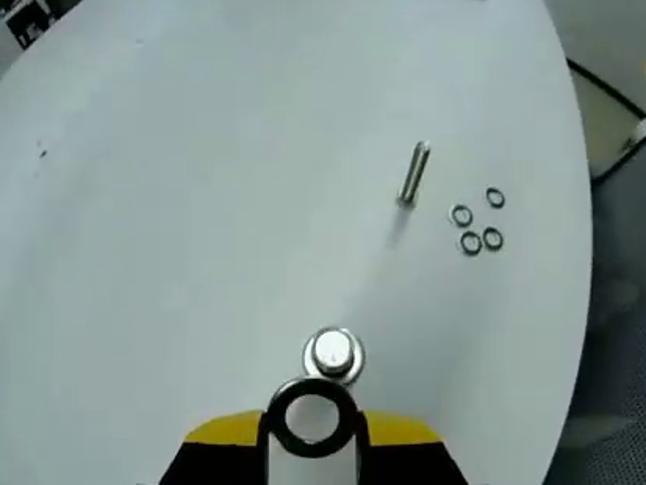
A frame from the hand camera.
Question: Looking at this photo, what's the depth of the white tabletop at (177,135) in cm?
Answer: 28.9cm

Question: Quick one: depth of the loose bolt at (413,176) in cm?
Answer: 22.1cm

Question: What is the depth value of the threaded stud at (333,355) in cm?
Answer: 14.2cm

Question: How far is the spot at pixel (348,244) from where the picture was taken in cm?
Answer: 23.5cm

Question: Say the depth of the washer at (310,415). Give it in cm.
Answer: 18.8cm

